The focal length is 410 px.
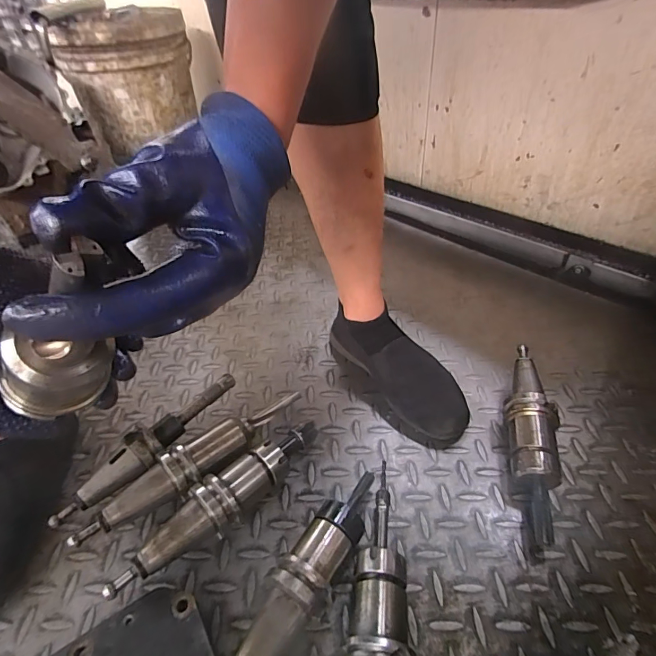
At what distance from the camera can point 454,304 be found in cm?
71.3

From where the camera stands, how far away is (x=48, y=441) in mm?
499

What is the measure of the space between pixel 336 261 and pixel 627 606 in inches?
17.88

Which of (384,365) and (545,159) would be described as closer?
(384,365)

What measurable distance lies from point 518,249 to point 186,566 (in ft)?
2.514

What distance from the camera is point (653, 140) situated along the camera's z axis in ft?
1.880

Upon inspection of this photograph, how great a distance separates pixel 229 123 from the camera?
0.215 metres

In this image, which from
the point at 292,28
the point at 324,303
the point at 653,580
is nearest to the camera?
the point at 292,28

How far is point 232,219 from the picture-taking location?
205mm

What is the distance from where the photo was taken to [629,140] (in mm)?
586

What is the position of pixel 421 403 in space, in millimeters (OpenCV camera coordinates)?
(115, 92, 504)

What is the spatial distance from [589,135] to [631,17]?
14.2 cm

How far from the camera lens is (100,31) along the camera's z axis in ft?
2.691

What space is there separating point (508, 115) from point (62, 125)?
826mm

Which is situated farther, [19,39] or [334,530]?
[19,39]

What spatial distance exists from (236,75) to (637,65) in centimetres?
59.3

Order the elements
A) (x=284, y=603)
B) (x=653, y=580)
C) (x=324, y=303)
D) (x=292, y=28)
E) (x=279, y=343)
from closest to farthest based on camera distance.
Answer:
(x=292, y=28)
(x=284, y=603)
(x=653, y=580)
(x=279, y=343)
(x=324, y=303)

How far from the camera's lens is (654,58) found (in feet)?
1.736

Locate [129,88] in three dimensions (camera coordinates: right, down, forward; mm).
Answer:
(-438, -529, 905)

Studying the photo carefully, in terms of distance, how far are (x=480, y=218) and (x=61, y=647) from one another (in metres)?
0.873

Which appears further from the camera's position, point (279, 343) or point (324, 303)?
point (324, 303)

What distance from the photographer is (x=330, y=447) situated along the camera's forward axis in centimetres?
51.4

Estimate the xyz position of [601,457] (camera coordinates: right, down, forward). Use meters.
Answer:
(0.326, 0.155, 0.489)
